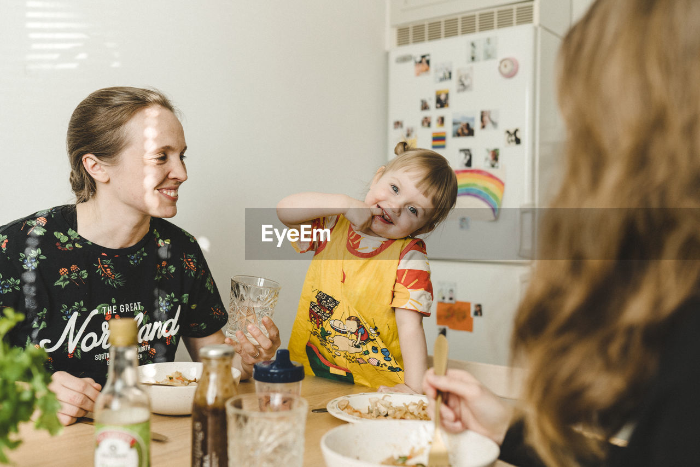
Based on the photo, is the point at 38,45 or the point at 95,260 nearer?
the point at 95,260

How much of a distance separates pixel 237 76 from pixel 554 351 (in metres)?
1.93

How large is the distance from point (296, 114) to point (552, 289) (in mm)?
2045

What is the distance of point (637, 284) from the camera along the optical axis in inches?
20.3

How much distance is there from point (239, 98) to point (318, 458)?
5.63ft

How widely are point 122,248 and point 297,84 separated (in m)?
1.33

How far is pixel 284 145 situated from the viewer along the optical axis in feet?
7.94

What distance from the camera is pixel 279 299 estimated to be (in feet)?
7.88

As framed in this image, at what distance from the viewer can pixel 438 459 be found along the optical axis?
26.3 inches

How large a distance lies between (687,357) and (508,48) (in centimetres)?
232

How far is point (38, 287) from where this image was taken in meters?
1.25

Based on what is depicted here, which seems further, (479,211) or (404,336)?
(479,211)

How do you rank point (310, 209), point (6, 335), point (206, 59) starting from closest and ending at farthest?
point (6, 335) → point (310, 209) → point (206, 59)

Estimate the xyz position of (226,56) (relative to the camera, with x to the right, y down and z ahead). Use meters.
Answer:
(-0.48, -0.69, 2.16)

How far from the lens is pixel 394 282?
1.46 m

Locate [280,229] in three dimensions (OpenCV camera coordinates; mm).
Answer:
(-305, -16, 2432)

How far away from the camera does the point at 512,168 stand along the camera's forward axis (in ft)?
8.30

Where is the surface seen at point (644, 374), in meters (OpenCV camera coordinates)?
(0.28, 0.13, 0.52)

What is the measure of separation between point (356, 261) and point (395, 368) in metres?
0.30

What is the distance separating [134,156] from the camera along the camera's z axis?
4.53ft

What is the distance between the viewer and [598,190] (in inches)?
21.1

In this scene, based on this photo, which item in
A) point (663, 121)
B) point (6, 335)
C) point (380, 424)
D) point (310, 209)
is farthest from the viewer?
point (310, 209)

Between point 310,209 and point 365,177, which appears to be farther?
point 365,177
